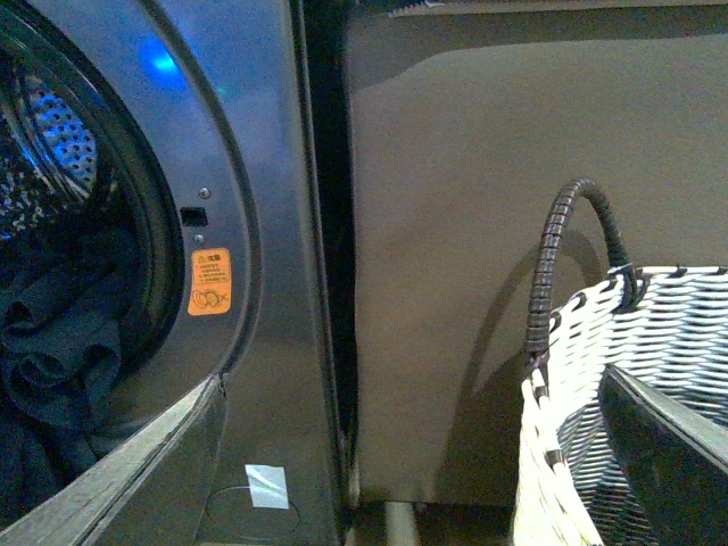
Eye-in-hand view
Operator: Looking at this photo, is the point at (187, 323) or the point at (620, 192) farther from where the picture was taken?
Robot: the point at (187, 323)
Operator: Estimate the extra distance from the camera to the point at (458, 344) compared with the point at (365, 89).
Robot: roughly 3.9 inches
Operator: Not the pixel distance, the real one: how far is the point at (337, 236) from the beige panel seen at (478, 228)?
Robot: roughly 4.5 inches
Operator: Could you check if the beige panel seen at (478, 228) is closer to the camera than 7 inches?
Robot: no
